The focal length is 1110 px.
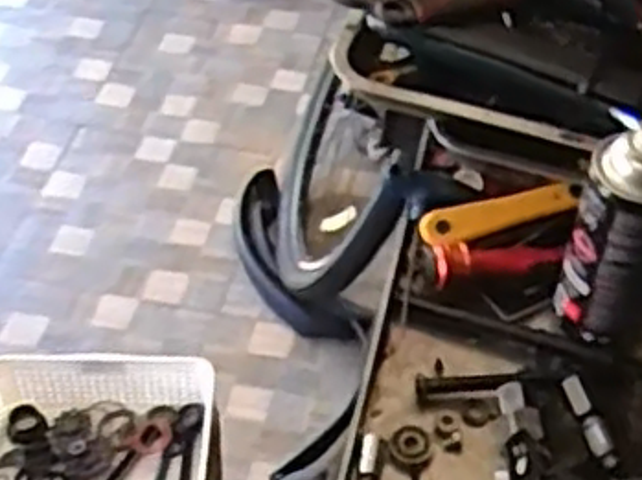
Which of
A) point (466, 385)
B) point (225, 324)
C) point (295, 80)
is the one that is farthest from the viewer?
point (295, 80)

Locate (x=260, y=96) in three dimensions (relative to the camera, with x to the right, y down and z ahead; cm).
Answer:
(-12.7, -30.4, 236.3)

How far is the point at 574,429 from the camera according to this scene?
2.349 ft

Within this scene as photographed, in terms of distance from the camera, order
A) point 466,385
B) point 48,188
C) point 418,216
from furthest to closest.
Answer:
point 48,188, point 418,216, point 466,385

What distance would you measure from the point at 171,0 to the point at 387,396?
192.1 centimetres

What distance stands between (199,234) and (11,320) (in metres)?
0.353

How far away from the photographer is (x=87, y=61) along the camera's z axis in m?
2.373

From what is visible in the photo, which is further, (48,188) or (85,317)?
(48,188)

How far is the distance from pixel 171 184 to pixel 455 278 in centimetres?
138.2

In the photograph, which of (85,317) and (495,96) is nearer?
(495,96)

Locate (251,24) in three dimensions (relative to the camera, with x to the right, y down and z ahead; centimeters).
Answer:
(-15.6, -48.6, 251.6)

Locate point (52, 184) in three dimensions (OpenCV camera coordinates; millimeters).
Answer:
(-506, -105, 2149)

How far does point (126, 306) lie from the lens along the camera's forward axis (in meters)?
1.938

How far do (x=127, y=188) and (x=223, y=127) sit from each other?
9.52 inches

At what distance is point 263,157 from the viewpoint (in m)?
2.149

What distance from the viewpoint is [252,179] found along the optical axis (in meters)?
2.109

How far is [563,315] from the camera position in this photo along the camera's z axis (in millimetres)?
776

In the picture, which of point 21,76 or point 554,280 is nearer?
point 554,280

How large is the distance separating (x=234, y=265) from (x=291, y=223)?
127 millimetres

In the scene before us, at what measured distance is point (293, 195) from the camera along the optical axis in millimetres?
2046

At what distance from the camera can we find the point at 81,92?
2.341 m

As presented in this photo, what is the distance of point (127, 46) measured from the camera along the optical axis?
2.384 meters

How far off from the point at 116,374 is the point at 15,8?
1.497 metres
